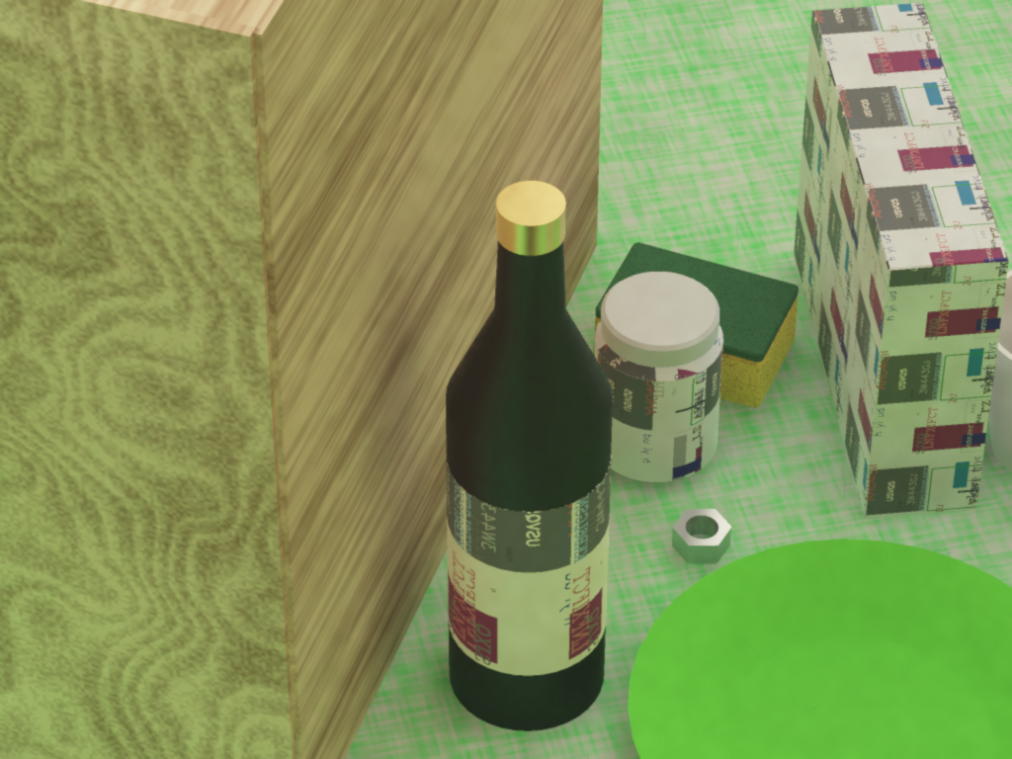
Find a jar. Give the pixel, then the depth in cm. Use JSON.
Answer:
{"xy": [661, 375], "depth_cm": 179.3}

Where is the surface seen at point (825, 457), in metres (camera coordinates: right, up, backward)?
(0.166, -0.040, -1.864)

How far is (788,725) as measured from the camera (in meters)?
1.72

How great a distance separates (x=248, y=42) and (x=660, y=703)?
48.8 cm

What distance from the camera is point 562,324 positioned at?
158.7cm

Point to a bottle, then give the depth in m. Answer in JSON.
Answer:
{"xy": [528, 488], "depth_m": 1.613}

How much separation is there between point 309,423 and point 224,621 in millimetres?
112

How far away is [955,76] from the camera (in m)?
2.10

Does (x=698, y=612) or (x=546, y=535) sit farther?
(x=698, y=612)

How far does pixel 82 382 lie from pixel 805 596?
431mm

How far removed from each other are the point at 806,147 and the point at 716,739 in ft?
1.18

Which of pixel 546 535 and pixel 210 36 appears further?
pixel 546 535

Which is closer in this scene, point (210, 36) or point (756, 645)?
point (210, 36)

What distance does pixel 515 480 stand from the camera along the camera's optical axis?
5.284 ft

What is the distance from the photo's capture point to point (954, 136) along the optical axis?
5.863 ft

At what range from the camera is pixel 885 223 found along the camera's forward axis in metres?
1.74

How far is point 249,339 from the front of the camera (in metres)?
1.46

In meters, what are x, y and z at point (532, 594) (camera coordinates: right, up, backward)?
(0.012, -0.100, -1.661)

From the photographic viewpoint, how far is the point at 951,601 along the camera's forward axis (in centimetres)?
176.8
